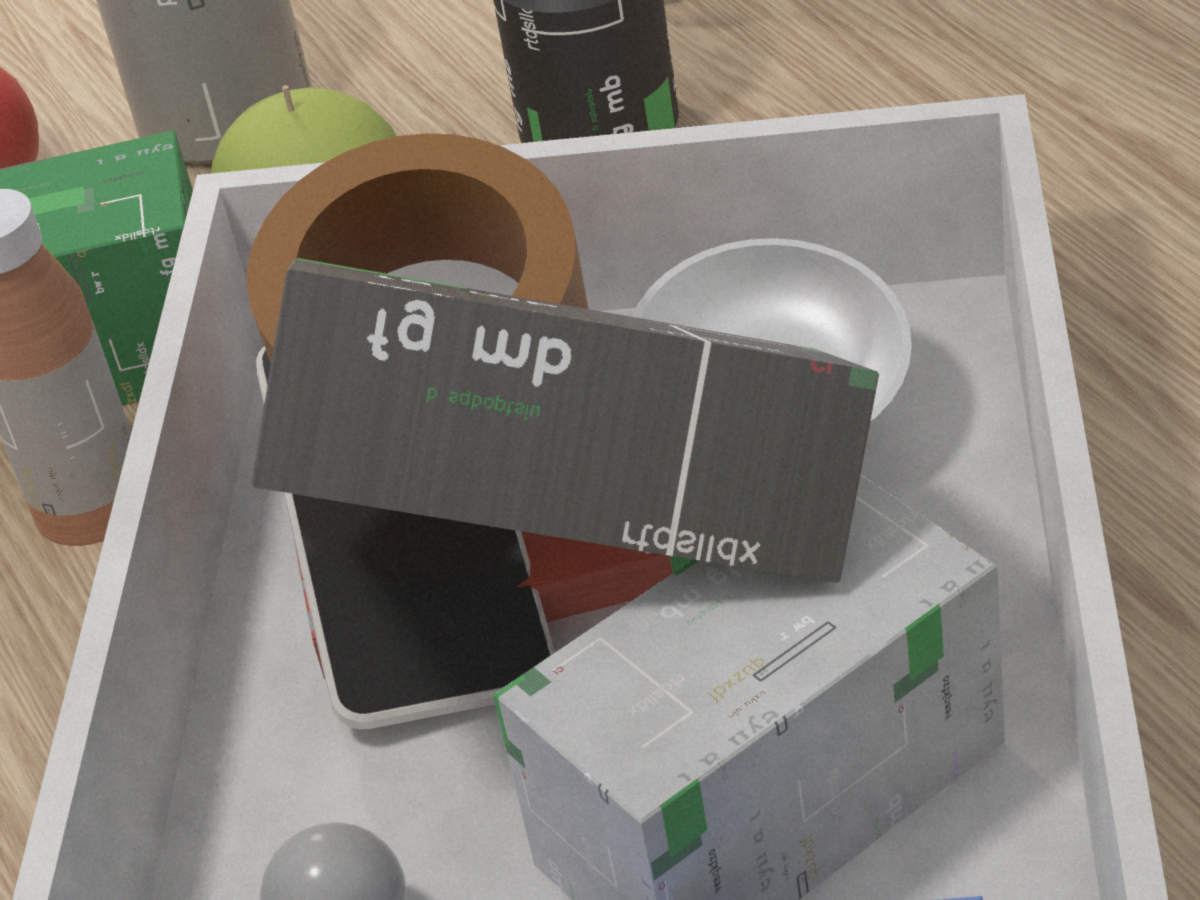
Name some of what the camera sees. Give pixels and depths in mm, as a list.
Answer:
- box (759, 718): 668 mm

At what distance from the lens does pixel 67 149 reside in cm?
107.2

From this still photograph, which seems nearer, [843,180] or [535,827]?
[535,827]

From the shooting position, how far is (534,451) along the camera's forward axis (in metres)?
0.682

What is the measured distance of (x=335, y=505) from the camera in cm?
81.4

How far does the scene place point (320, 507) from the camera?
2.669 feet

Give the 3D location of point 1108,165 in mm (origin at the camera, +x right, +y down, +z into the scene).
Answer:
(197, -110, 962)

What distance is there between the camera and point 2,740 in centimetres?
81.2

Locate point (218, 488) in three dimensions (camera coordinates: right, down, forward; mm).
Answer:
(-133, 13, 865)

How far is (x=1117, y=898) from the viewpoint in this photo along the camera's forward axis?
0.642m

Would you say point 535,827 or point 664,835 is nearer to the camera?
point 664,835

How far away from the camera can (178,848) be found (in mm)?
763

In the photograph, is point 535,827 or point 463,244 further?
point 463,244

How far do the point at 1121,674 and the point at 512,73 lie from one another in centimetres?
42.2

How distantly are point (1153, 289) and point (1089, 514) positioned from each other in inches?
8.35

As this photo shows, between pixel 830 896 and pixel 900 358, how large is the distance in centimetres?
19.8

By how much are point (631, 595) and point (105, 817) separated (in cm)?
19.2

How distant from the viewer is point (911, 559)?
705 mm
